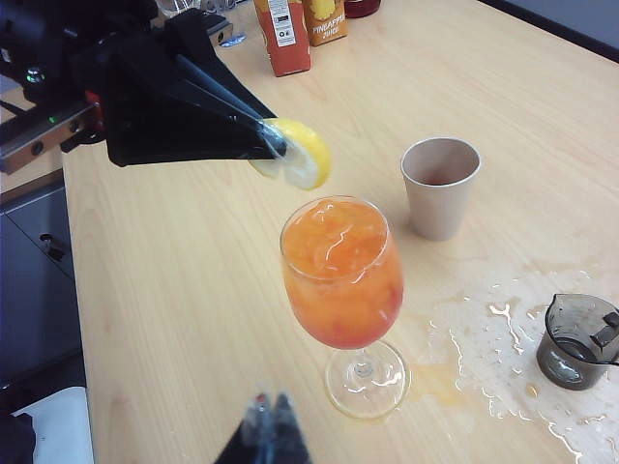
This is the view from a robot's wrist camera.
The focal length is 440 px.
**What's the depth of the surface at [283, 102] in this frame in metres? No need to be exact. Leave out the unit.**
0.73

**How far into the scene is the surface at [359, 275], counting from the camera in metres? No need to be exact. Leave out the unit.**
0.24

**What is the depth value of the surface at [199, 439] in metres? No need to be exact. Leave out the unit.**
0.39

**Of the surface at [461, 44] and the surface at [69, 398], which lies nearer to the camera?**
surface at [69, 398]

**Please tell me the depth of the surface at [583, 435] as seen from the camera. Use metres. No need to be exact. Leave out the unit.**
0.34

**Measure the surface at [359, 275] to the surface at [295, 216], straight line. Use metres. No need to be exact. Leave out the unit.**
0.06

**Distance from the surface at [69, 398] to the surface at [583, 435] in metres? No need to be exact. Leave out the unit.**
0.47

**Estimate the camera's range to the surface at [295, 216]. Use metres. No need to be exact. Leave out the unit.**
0.28

